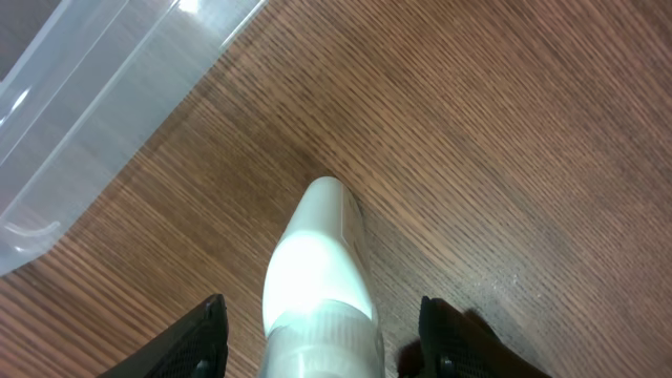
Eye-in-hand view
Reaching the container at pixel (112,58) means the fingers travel 4.3 inches to the left, 2.4 inches up and 4.2 inches forward.
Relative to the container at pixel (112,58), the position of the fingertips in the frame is lower.
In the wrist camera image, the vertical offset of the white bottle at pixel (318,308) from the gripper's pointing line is 0.3 inches up.
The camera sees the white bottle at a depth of 3.3 inches.
